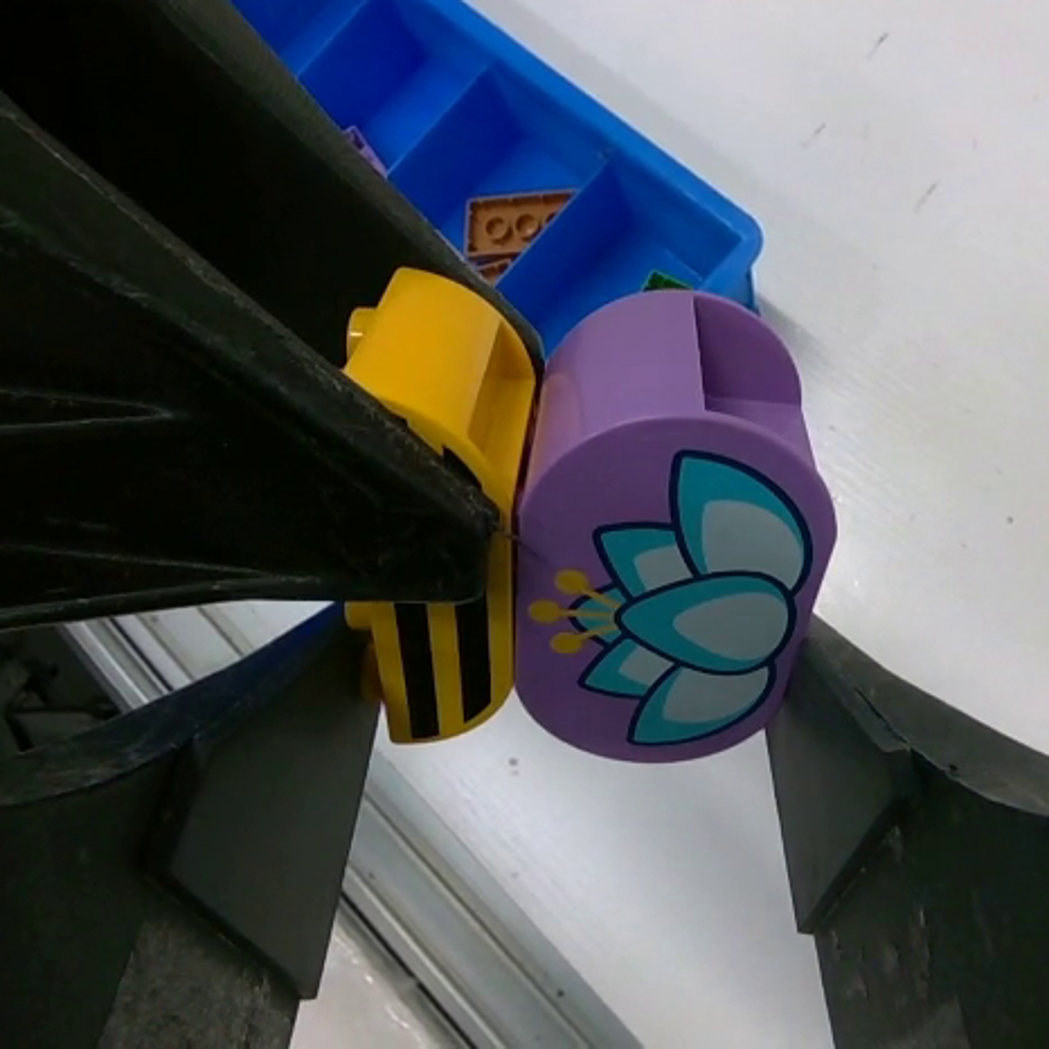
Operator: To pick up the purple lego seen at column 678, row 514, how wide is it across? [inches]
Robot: Roughly 1.5 in
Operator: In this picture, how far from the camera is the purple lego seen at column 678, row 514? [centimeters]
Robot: Roughly 10.4 cm
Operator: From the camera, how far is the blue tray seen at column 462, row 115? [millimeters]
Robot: Roughly 426 mm
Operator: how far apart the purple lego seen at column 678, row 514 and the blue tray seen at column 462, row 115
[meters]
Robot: Roughly 0.382 m
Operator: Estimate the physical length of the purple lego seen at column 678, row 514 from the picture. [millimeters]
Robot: Roughly 69 mm
